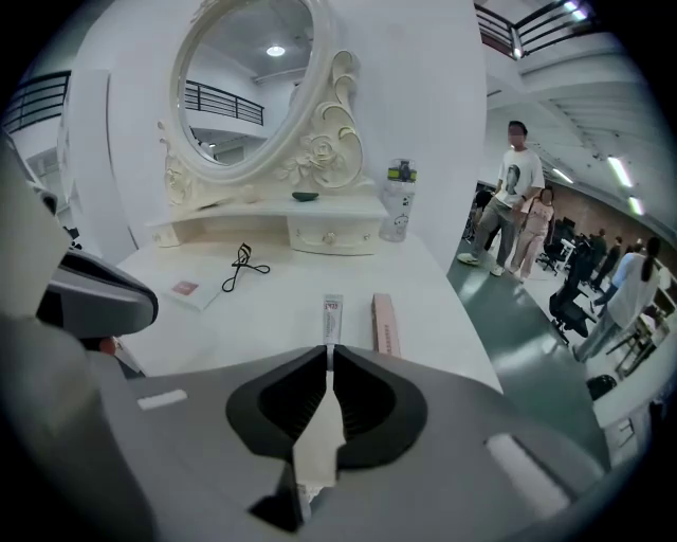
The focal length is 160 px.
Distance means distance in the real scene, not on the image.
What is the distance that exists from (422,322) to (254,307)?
21.5cm

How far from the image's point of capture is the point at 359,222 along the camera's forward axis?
0.261 m

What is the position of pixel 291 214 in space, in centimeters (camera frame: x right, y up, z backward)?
(-7.5, 9.1, -26.2)

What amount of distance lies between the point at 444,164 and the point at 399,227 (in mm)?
200

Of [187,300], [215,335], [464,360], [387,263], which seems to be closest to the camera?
[464,360]

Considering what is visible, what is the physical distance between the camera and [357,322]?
0.587 feet

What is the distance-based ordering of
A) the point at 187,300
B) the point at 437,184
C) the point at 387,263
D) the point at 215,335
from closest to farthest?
1. the point at 215,335
2. the point at 187,300
3. the point at 387,263
4. the point at 437,184

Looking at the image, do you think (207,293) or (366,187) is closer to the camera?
(207,293)

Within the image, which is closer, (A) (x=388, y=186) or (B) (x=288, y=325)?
(B) (x=288, y=325)

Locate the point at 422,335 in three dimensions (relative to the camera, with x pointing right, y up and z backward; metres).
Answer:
(0.100, -0.077, -0.160)

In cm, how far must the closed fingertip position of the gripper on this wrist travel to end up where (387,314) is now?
8.5

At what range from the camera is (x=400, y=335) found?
0.163 meters

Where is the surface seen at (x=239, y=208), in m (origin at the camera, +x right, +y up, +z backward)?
(-0.202, 0.125, -0.297)

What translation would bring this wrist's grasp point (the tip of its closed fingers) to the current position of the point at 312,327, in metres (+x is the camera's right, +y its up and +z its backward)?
(-0.018, -0.016, -0.066)

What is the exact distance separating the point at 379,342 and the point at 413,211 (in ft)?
1.155

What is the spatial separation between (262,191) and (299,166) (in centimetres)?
11.4

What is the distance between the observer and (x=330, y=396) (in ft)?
0.405

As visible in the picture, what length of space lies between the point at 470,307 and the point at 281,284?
1689mm

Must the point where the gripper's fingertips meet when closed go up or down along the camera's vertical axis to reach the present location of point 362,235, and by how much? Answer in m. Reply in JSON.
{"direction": "up", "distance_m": 0.108}

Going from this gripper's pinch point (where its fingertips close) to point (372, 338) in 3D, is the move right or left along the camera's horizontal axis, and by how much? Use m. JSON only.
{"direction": "right", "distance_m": 0.048}

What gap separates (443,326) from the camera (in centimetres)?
16.7

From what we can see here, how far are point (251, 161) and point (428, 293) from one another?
1.497 ft

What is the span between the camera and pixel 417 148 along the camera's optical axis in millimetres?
287

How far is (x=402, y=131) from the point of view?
270 mm

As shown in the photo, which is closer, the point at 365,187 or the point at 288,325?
the point at 288,325

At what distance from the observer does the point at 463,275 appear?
1.598 meters

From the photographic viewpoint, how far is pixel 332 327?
0.118 metres
